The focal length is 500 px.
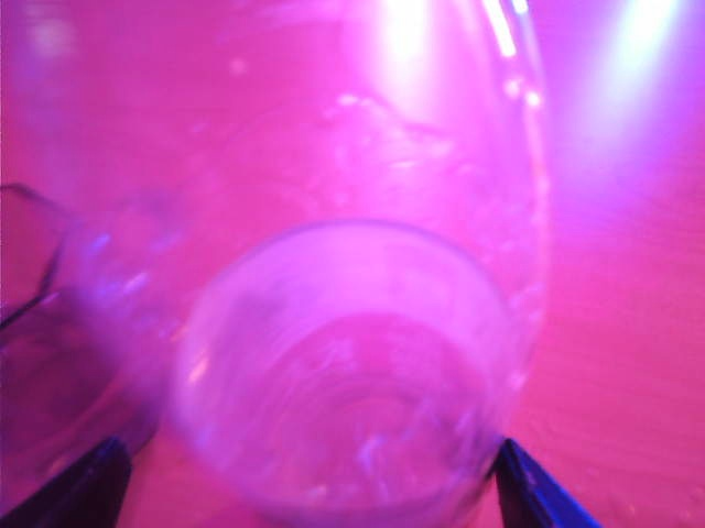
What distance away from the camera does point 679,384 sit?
0.716 feet

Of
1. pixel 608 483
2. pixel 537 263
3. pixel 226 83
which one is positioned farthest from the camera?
pixel 226 83

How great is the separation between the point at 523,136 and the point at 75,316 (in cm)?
30.3

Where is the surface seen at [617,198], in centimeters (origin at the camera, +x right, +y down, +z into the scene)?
(15.3, -3.8, 29.8)

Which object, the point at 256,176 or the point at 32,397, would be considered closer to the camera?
the point at 32,397

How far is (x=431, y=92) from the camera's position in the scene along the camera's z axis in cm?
39.0

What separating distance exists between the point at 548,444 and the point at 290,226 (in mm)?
183

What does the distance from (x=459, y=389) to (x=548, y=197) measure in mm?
140

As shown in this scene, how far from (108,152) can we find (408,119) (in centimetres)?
21.7

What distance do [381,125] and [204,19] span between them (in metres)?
0.23

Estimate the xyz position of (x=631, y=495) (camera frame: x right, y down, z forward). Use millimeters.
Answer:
(103, 88, 190)

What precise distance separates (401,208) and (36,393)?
21.4 cm

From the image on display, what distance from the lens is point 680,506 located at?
0.19 m

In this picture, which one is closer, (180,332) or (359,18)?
(180,332)

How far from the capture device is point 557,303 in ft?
0.82

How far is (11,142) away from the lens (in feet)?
1.21

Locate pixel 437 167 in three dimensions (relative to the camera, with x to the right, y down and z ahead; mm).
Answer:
(52, -63, 332)

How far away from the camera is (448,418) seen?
0.22 meters

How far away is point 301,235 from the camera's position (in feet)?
0.99

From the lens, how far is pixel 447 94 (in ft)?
1.27

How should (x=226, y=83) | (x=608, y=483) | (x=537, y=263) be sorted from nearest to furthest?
1. (x=608, y=483)
2. (x=537, y=263)
3. (x=226, y=83)

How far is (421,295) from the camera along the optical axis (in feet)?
0.89

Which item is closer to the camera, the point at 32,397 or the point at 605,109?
the point at 32,397
